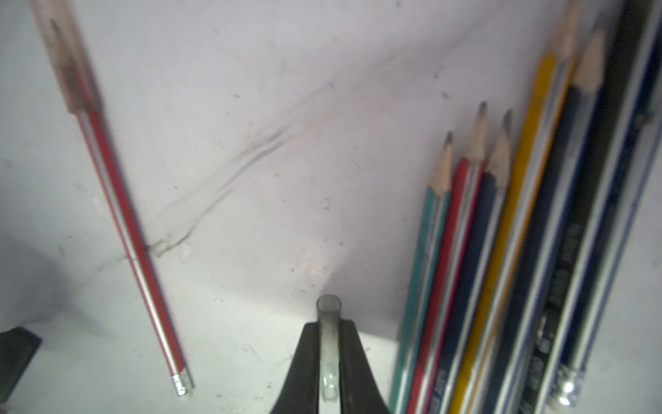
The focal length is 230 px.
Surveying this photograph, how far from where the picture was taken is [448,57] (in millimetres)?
68

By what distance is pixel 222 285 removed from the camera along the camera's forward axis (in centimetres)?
11.5

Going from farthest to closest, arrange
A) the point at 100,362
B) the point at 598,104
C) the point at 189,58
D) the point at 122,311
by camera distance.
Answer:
the point at 100,362 → the point at 122,311 → the point at 189,58 → the point at 598,104

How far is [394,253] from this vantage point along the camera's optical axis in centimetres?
8.8

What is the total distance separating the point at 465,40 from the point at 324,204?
0.065 metres

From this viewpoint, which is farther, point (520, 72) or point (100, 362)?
point (100, 362)

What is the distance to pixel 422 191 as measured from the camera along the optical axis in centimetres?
8.0

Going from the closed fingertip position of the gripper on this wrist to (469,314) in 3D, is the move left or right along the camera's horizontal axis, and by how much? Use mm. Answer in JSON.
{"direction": "right", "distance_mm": 49}

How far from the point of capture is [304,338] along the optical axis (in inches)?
3.24

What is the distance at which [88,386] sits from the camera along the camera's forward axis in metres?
0.178

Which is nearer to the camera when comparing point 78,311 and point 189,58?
point 189,58

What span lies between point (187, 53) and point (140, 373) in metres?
0.186

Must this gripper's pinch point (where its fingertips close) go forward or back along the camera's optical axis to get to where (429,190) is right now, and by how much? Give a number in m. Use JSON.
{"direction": "back", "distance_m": 0.018}

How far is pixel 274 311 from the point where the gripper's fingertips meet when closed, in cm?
3.0

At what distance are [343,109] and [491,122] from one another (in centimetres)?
4.6

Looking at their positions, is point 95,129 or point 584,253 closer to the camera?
point 584,253

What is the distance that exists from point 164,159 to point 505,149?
0.130 m

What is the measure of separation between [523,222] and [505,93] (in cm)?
3.6

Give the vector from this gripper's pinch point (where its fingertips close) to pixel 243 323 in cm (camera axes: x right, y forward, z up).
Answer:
(-4.3, 2.3, -0.7)

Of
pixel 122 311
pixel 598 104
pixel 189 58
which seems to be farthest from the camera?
pixel 122 311

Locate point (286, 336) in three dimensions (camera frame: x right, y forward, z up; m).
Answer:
(-0.020, 0.113, -0.061)

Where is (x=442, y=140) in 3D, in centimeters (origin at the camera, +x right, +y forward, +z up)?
(3.7, 7.4, 1.8)

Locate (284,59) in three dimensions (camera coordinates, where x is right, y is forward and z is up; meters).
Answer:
(-0.014, 0.080, 0.046)

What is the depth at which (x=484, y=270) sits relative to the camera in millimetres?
77

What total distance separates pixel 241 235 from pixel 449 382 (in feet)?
0.332

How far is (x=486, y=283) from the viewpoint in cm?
7.8

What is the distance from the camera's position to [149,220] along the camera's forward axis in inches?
4.56
